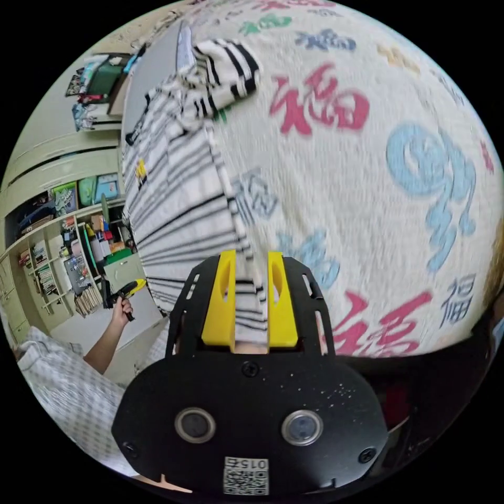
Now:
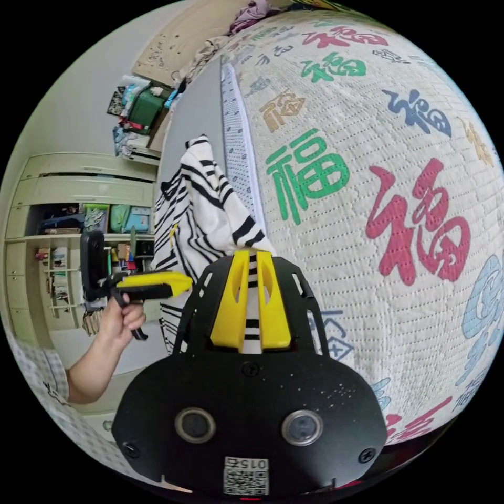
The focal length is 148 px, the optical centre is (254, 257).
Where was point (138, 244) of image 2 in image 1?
[110, 211]
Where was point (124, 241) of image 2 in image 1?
[96, 212]
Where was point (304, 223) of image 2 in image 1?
[229, 119]
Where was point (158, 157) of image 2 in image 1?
[119, 120]
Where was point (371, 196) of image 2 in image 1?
[271, 90]
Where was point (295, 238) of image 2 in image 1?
[223, 130]
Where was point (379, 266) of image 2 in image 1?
[280, 128]
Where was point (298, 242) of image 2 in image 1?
[225, 132]
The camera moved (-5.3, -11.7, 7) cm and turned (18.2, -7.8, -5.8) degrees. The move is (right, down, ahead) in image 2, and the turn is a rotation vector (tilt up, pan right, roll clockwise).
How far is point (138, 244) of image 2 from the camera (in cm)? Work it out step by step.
Same point in image 1: (110, 211)
Lens distortion: too large to triangulate
Depth by eye ≈ 184.8 cm
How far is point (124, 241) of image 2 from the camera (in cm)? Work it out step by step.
Same point in image 1: (96, 212)
Lens distortion: too large to triangulate
Depth by eye ≈ 175.1 cm
